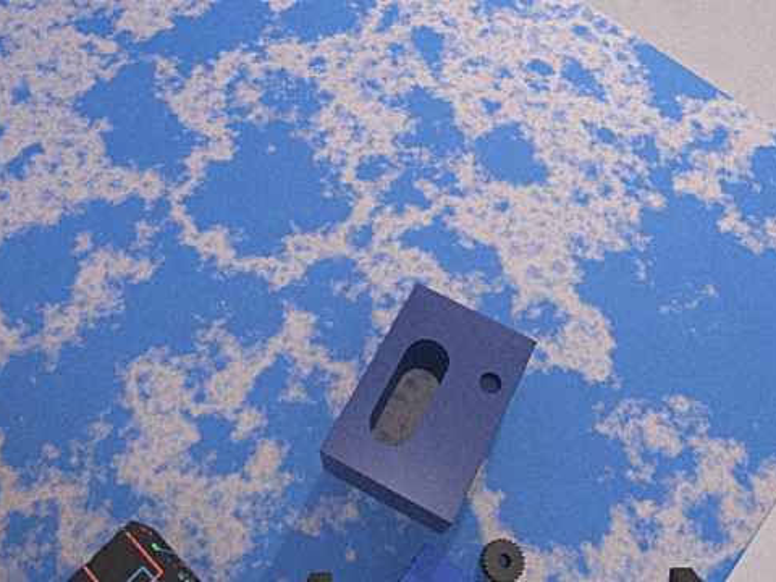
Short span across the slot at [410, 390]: 2.6 centimetres
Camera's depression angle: 64°
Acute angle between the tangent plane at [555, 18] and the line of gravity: 90°
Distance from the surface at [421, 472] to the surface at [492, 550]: 6.7 centimetres
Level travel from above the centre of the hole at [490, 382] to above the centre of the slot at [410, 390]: 4.6 centimetres
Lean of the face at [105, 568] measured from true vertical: 90°
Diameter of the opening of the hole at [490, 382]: 1.3 centimetres
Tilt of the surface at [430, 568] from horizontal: 0°
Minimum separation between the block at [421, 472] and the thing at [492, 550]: 2.5 centimetres
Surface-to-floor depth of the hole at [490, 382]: 0.9 centimetres
